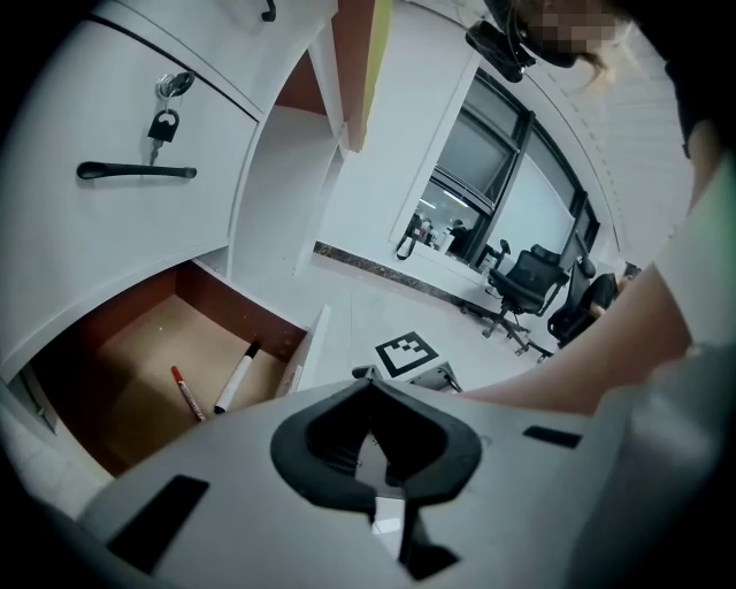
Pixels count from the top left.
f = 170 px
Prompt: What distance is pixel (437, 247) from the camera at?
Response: Approximately 155.2 cm.

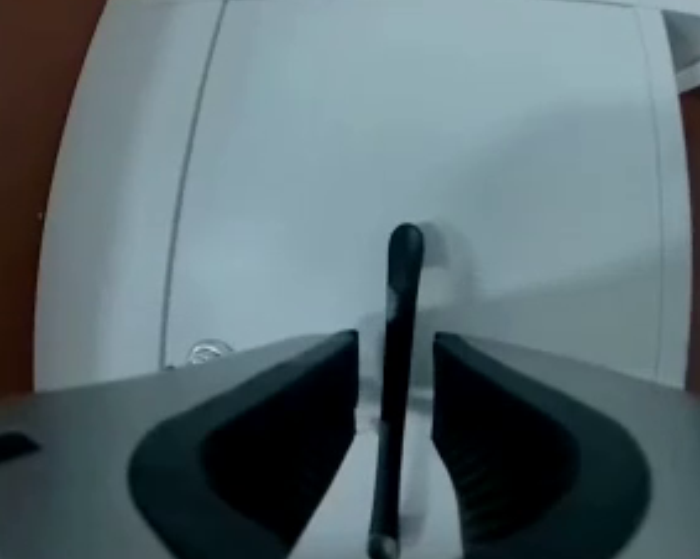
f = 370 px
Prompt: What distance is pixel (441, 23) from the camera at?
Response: Approximately 10.8 cm.

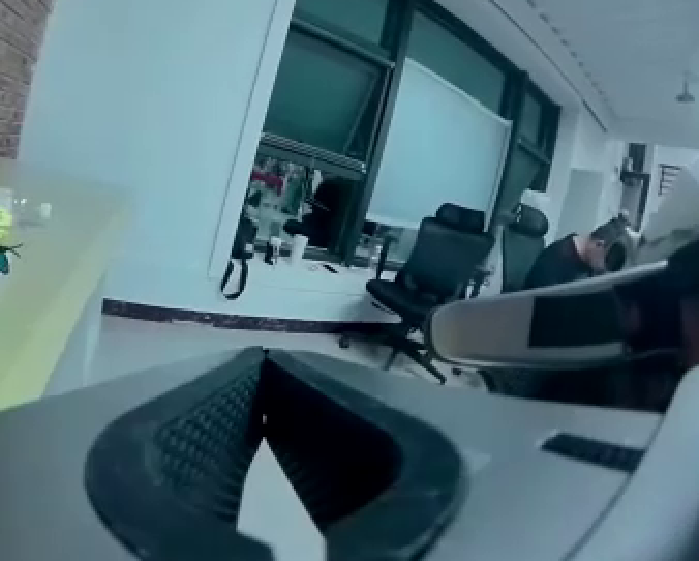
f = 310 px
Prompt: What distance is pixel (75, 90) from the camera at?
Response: Approximately 82.5 cm.

